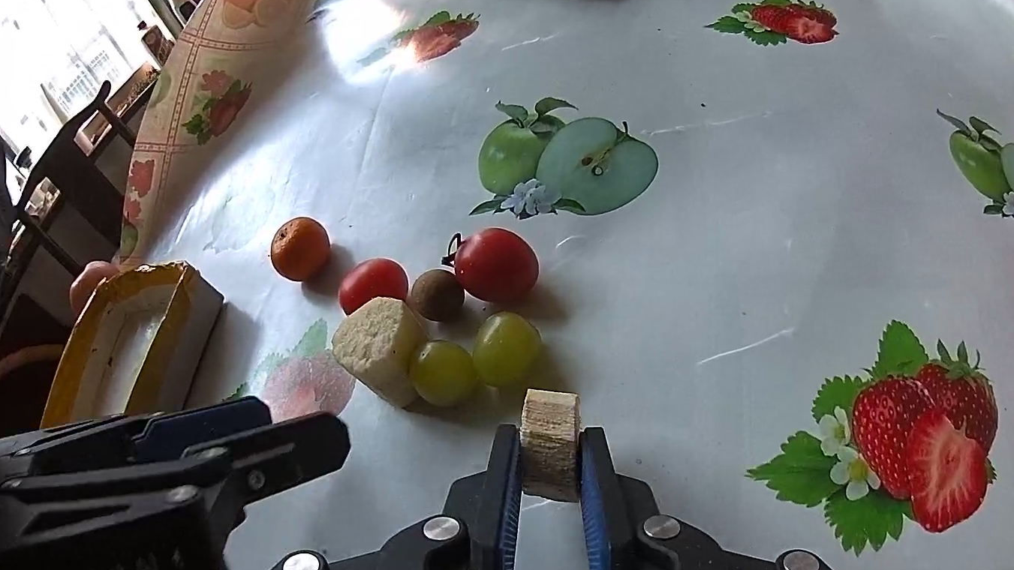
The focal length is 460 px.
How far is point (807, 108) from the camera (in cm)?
19.3
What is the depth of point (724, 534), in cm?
11.8
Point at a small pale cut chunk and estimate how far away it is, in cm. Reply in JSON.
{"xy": [549, 441], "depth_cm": 11.4}
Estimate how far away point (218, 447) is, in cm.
8.7
